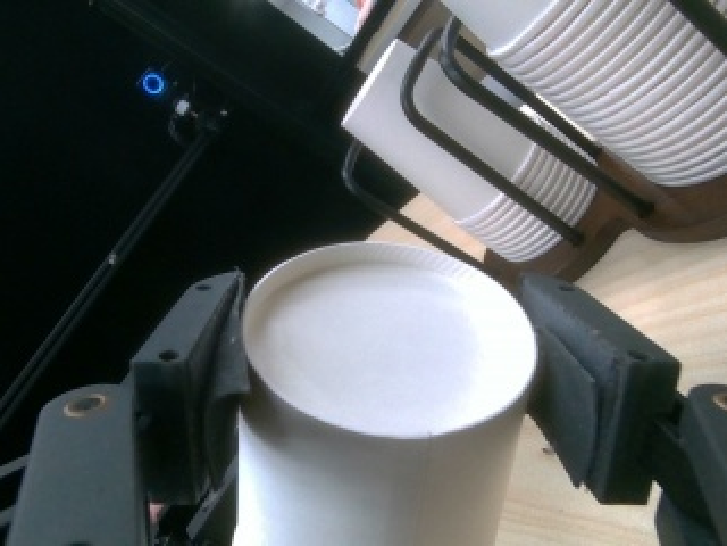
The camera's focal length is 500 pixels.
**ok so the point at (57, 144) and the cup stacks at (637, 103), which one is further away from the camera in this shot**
The point at (57, 144)

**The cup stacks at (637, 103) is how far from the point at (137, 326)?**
~101.1 cm

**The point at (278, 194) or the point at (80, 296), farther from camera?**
The point at (278, 194)

